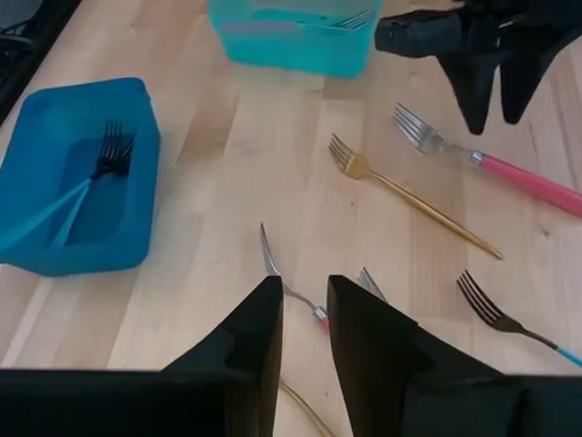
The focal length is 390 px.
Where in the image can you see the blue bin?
(69, 182)

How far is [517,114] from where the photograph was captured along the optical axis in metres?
0.327

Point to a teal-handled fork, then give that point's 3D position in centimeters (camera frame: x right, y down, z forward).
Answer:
[514,325], at (16.6, 8.0, 30.0)

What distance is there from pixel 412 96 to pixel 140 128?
286mm

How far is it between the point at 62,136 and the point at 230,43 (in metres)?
0.216

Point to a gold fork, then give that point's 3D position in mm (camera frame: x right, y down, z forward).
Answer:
(408, 199), at (106, -17, 367)

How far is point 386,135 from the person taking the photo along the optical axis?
409 millimetres

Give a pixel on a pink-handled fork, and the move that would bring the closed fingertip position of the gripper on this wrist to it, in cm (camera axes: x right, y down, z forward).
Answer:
(506, 164), offset (19.0, -6.9, 25.5)

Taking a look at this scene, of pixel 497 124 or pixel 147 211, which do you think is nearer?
pixel 147 211

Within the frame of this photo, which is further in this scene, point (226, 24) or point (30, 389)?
point (226, 24)

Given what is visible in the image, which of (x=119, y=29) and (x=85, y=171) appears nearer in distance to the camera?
(x=85, y=171)

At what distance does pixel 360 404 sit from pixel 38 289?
0.366 m

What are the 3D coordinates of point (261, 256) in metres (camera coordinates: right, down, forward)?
(-0.027, 0.034, 0.350)

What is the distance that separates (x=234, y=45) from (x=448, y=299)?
0.352m

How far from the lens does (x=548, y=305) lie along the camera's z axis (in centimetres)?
31.4

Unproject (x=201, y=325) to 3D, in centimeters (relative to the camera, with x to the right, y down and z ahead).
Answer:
(-7.4, 8.9, 32.1)

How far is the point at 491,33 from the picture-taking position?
26.9cm

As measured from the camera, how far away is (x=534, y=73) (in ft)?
0.992

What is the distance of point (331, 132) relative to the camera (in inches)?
16.36

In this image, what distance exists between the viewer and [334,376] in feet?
0.973

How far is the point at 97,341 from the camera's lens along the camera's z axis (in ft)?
1.048
